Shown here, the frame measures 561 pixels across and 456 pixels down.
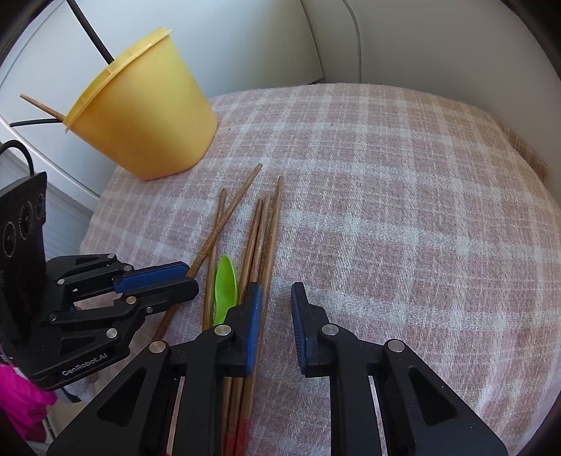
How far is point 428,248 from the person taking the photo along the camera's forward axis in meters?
0.11

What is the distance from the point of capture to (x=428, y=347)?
87 millimetres

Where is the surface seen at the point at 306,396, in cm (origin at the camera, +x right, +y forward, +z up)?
(1.7, 9.7, -9.5)

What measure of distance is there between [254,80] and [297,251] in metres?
0.42

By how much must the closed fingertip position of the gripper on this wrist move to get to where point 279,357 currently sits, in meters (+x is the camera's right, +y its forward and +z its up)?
(0.000, -0.016, -0.038)

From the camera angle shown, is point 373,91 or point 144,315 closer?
point 144,315

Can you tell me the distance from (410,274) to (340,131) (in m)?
0.13

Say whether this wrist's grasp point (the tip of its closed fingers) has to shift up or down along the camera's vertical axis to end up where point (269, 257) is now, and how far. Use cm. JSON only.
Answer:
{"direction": "up", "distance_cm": 2.0}

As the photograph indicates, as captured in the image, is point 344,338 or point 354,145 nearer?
point 344,338

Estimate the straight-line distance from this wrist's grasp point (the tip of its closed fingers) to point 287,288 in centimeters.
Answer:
0.6

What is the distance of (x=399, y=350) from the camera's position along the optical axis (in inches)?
2.38

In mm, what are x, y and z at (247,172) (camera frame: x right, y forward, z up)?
(-25, 178, 51)

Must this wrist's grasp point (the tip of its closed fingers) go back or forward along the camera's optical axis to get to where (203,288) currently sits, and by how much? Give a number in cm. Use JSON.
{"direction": "forward", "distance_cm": 1.9}

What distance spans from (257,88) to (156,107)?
0.34 metres

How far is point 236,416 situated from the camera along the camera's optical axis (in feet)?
0.32

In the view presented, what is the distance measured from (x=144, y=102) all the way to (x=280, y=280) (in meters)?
0.17

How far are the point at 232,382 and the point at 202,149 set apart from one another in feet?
0.69

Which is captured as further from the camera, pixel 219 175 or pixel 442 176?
pixel 219 175

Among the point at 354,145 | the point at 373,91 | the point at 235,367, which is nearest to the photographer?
the point at 235,367

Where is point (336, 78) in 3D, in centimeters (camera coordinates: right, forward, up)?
(14.0, 39.4, 35.9)

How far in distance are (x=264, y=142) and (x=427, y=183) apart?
0.14 metres

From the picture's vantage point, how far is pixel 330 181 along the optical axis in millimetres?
150

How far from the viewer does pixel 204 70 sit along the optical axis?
1.031ft

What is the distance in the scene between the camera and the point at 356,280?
0.387 ft

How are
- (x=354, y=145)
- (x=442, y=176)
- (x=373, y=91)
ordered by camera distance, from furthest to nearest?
(x=373, y=91), (x=354, y=145), (x=442, y=176)

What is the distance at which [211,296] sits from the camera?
0.456 ft

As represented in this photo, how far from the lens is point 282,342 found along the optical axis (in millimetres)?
116
